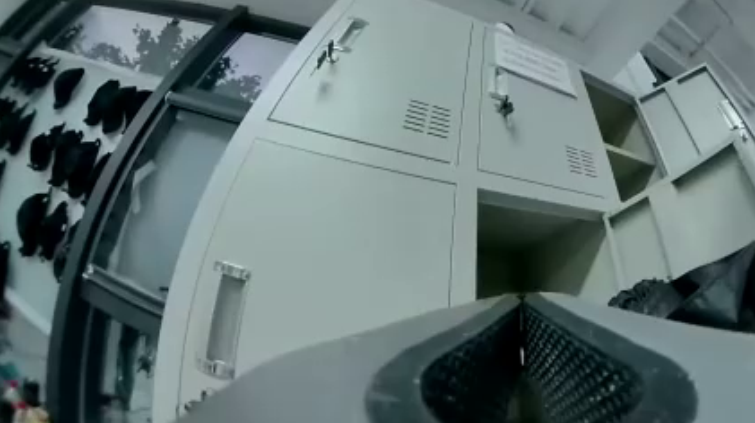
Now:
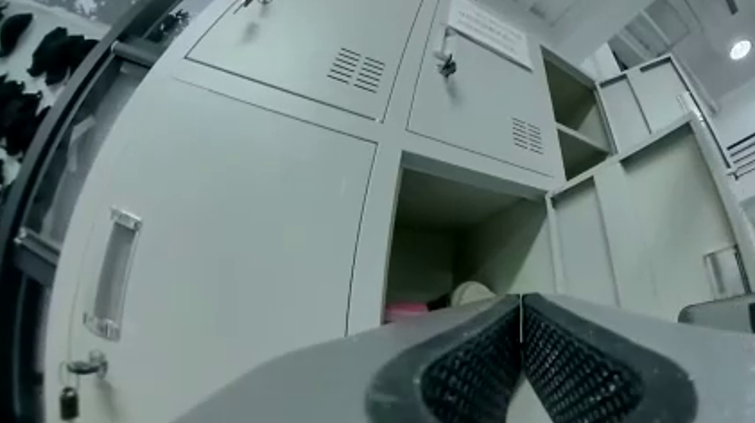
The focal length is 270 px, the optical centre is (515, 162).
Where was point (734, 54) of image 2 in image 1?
out of view
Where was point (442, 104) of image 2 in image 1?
[504, 142]
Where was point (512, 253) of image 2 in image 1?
[573, 270]
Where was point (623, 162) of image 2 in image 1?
[674, 182]
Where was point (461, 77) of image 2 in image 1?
[518, 115]
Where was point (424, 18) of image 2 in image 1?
[475, 61]
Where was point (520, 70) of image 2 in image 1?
[566, 99]
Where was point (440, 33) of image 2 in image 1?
[491, 73]
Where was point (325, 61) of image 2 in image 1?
[398, 113]
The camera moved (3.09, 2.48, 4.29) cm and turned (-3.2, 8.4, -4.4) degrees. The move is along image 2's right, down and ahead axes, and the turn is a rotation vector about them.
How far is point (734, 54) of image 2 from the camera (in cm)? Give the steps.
Match in image 1: out of view, so can't triangulate
Estimated depth ~ 477.8 cm
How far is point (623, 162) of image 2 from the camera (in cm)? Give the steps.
Match in image 1: (674, 182)
Lens distortion: too large to triangulate
Estimated depth ~ 35.8 cm
